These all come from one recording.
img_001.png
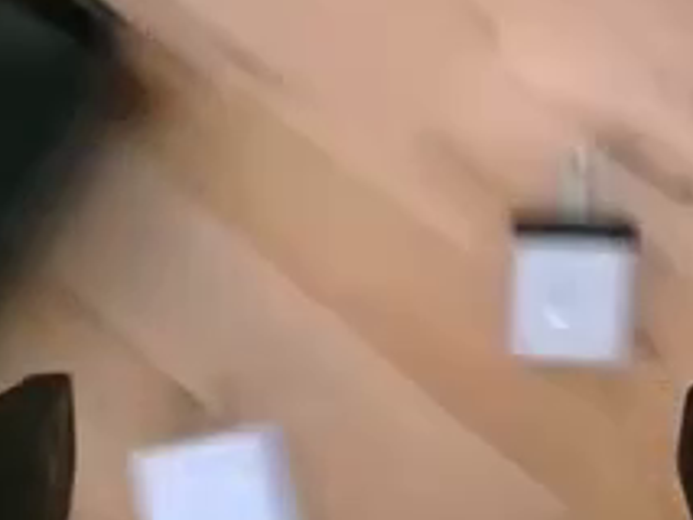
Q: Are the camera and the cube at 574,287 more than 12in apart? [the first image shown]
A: no
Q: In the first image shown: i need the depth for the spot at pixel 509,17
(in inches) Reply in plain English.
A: In camera coordinates, the spot at pixel 509,17 has a depth of 10.6in.
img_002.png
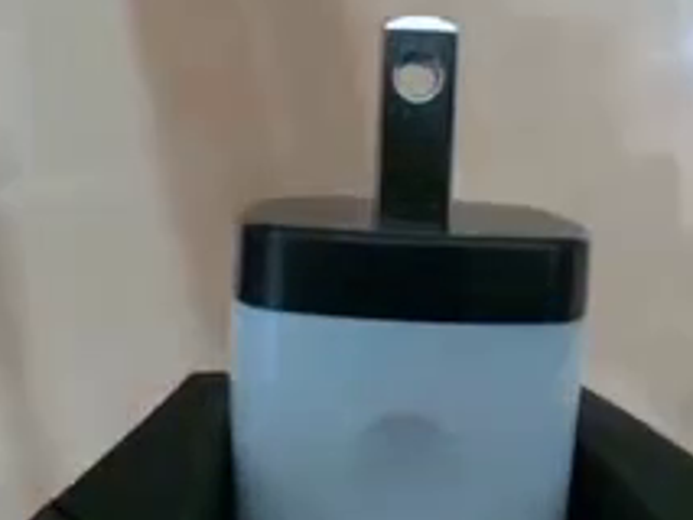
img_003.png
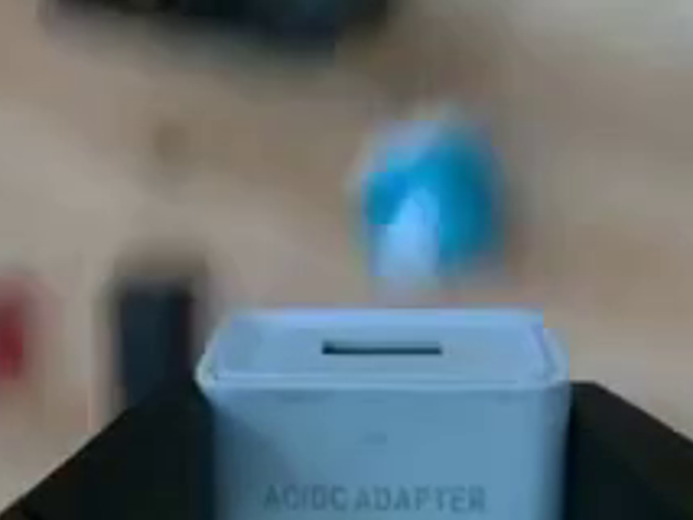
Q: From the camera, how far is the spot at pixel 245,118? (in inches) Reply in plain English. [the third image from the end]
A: The depth at the spot at pixel 245,118 is 11.2in.
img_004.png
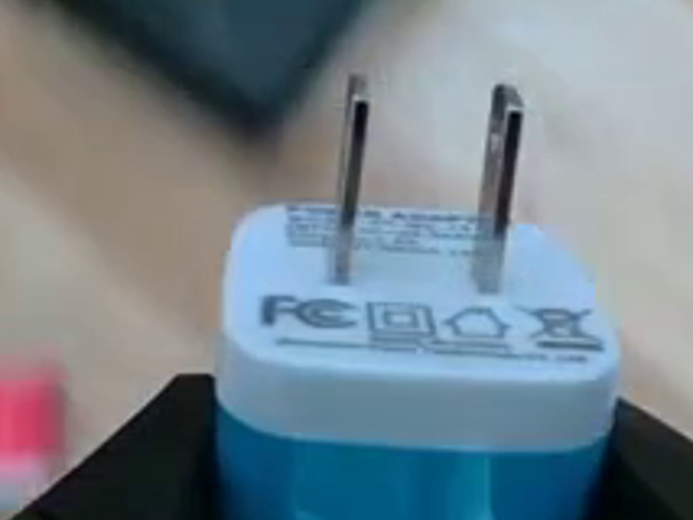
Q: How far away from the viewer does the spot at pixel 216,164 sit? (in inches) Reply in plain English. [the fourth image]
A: The spot at pixel 216,164 lies at roughly 12.9in from the camera.
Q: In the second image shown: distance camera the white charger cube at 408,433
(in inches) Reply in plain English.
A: The estimated depth of the white charger cube at 408,433 from the camera is 3.3in.
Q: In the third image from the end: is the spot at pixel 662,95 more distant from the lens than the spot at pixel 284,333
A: yes
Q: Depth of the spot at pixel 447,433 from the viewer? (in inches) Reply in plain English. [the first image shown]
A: Relative to the camera, the spot at pixel 447,433 sits at a depth of 10.7in.
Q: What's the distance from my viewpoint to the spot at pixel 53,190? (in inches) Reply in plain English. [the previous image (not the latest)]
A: The range from the camera to the spot at pixel 53,190 is 16.6in.
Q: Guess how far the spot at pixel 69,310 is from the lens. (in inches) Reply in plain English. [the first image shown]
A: From where the picture was taken, the spot at pixel 69,310 is about 11.6in away.
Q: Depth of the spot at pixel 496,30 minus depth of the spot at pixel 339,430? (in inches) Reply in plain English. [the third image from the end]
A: Relative to the spot at pixel 339,430, the spot at pixel 496,30 is further back by 3.6in.
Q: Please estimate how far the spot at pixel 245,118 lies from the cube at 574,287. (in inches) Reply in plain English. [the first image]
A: Between the spot at pixel 245,118 and the cube at 574,287, the distance is 3.9in.
